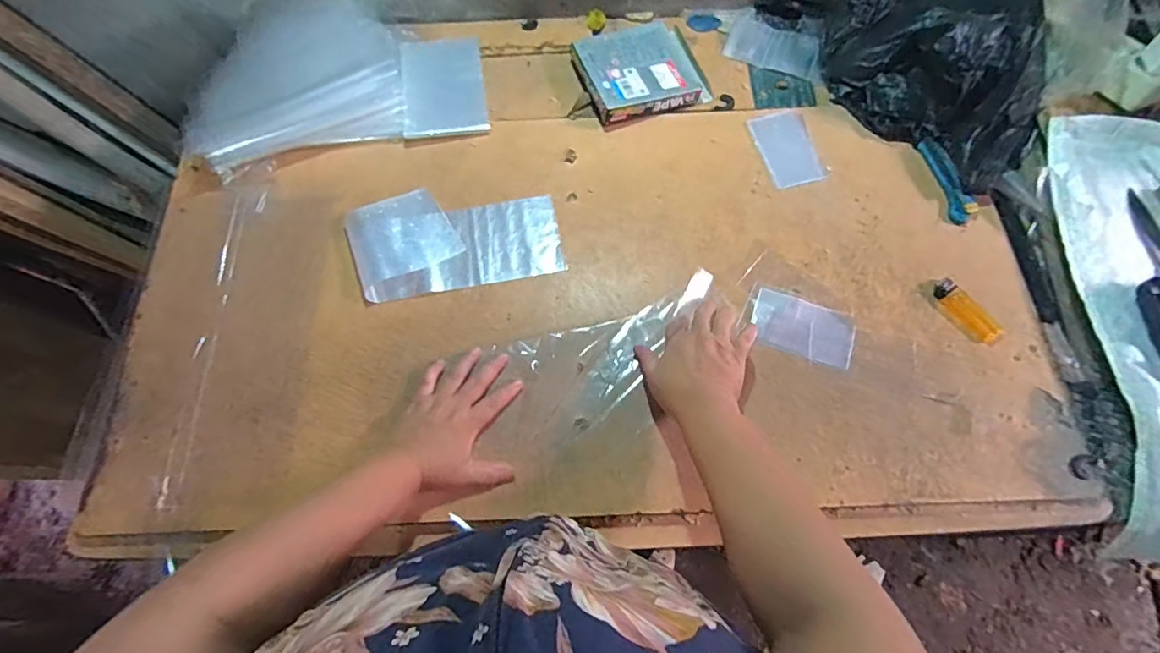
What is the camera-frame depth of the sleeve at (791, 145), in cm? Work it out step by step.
Edge pixels: (771, 113), (802, 185)
Actual size across the line of sight ≈ 10.2 cm
Size in pixels = √((802 − 771)² + (185 − 113)²) = 78 px
Focal length ≈ 520 px
Distance from the camera = focal length × actual size / size in pixels = 520 × 10.2 / 78 = 68.0 cm
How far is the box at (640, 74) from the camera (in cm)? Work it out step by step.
Edge pixels: (583, 85), (691, 59)
Actual size across the line of sight ≈ 15.3 cm
Size in pixels = √((691 − 583)² + (85 − 59)²) = 111 px
Distance from the camera = focal length × actual size / size in pixels = 520 × 15.3 / 111 = 71.7 cm
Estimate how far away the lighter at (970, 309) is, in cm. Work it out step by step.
Edge pixels: (934, 284), (996, 340)
Actual size across the line of sight ≈ 9.4 cm
Size in pixels = √((996 − 934)² + (340 − 284)²) = 84 px
Distance from the camera = focal length × actual size / size in pixels = 520 × 9.4 / 84 = 58.2 cm
